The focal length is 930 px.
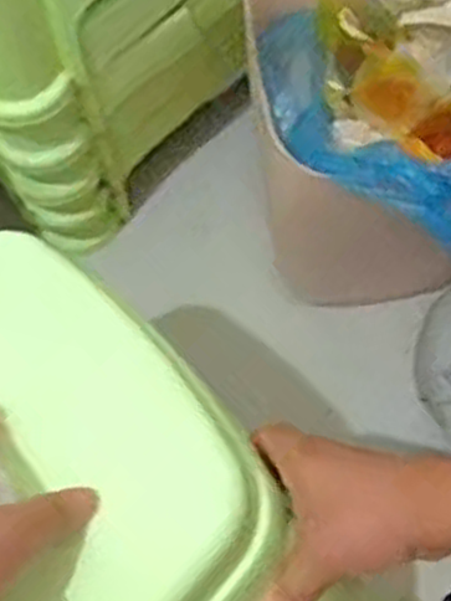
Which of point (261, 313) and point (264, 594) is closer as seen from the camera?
point (264, 594)

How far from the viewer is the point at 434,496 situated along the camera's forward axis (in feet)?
1.332

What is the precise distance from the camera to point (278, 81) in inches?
26.42

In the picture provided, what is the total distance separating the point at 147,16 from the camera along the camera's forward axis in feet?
2.563

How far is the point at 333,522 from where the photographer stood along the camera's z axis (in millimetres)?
433

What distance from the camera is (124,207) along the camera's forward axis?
910 millimetres

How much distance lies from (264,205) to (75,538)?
1.555 ft

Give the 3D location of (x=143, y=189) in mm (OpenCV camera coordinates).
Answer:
(-77, -106, 901)

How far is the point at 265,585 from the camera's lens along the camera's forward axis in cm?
44.6

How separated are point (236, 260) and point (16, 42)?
0.283 metres

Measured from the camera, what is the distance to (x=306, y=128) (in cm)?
66.7

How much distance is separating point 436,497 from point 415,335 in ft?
1.387

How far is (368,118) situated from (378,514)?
352 millimetres

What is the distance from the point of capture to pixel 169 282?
860 millimetres

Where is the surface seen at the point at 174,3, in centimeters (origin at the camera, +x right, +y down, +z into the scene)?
(-4.1, -24.7, 77.9)

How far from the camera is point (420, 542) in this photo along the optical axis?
40.9 centimetres

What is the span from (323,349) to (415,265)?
112 mm

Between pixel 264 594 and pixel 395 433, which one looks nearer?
pixel 264 594

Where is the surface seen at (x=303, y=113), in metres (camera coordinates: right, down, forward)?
(0.057, -0.135, 0.670)

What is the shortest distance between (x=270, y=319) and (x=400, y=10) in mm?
296
